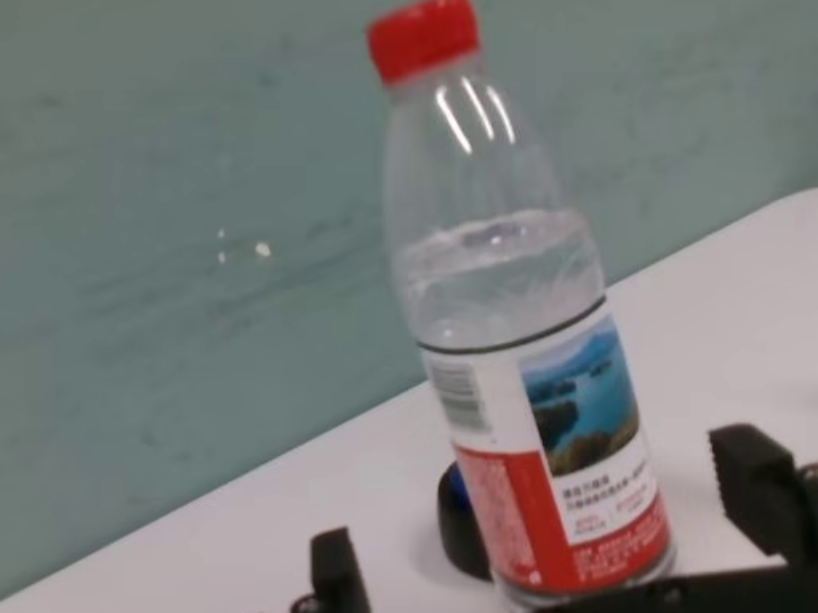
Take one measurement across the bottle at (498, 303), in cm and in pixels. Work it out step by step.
Actual span ~ 6.2 cm
Endpoints: (411, 333), (601, 268)
Span in the image = sqrt((601 - 411)**2 + (333 - 268)**2) = 201 px
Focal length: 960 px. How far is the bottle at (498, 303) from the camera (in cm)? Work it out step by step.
Depth = focal length * actual span / span in the image = 960 * 6.2 / 201 = 29.6 cm
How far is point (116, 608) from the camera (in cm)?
48.0
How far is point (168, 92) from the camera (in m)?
0.539
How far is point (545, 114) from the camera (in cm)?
65.8
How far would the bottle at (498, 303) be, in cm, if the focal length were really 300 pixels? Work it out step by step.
Depth = focal length * actual span / span in the image = 300 * 6.2 / 201 = 9.3 cm
